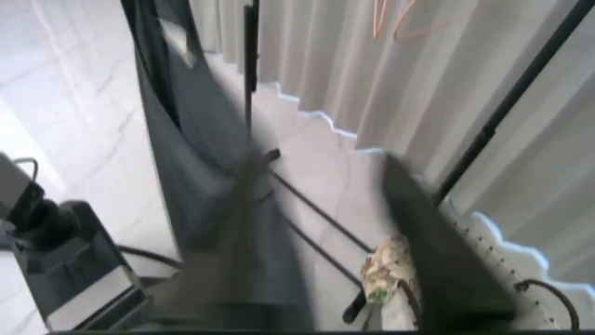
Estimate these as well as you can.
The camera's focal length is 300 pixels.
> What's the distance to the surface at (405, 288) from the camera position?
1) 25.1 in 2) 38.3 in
1)
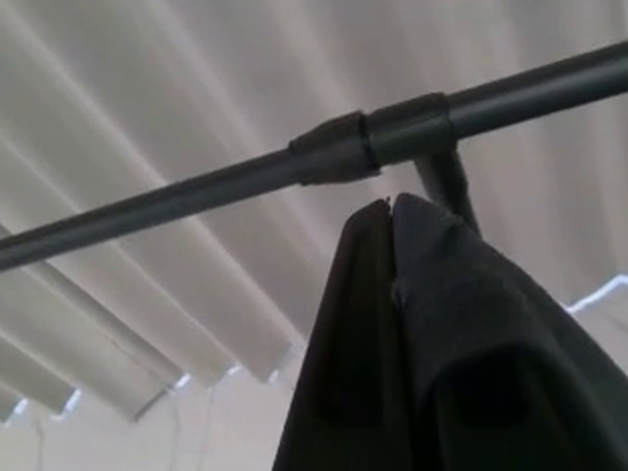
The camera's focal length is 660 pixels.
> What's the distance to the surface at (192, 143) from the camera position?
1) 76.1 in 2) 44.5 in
2)
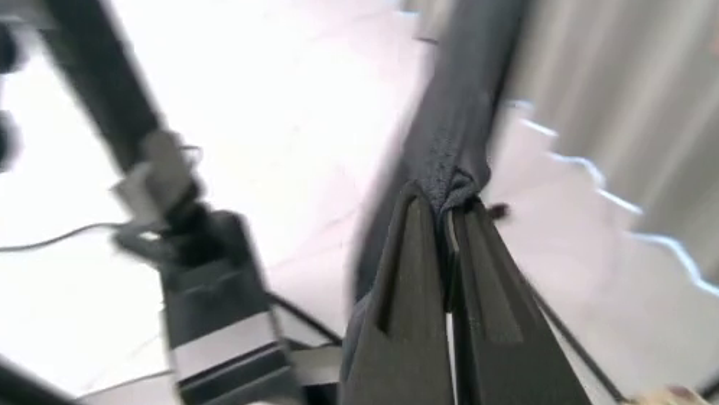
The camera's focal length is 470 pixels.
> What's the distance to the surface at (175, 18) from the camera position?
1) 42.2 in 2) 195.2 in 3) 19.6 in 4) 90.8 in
4)
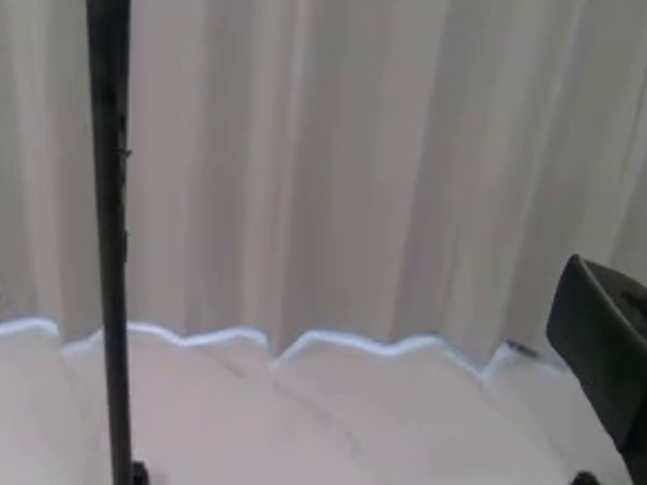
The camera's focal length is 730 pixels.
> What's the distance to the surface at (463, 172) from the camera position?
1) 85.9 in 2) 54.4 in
2)
